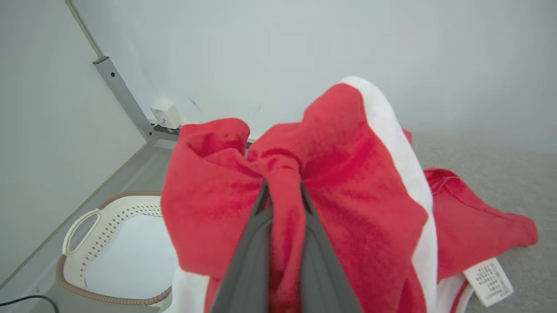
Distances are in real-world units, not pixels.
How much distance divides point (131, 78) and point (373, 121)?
92.8cm

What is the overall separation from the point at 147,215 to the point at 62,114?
0.333m

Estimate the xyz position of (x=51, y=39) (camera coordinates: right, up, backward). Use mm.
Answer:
(-525, 293, -458)

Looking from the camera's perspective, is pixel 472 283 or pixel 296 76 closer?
pixel 472 283

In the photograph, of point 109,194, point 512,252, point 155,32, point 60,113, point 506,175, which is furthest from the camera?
point 109,194

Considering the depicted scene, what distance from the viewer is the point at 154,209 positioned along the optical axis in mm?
561

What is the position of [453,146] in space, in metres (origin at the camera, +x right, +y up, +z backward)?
(0.211, 0.024, -0.254)

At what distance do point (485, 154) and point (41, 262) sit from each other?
95.4cm

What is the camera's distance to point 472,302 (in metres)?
0.139

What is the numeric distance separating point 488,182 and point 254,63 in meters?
0.524

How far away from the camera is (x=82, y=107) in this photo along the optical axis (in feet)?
1.817

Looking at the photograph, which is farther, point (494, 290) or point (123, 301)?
point (123, 301)

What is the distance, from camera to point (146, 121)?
0.733m

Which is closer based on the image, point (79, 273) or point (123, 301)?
point (123, 301)

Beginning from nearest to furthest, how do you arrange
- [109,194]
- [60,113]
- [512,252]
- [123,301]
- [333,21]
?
[512,252], [123,301], [333,21], [60,113], [109,194]

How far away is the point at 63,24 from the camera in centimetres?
47.2

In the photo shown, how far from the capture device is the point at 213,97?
69.0 cm

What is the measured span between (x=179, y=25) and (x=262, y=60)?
24.2cm

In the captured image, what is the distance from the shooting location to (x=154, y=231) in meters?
0.554

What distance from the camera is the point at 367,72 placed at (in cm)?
47.0

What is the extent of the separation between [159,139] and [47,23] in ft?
1.425

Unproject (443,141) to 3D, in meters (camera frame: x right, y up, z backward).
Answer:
(0.206, 0.032, -0.264)

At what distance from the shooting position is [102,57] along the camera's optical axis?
56.7cm
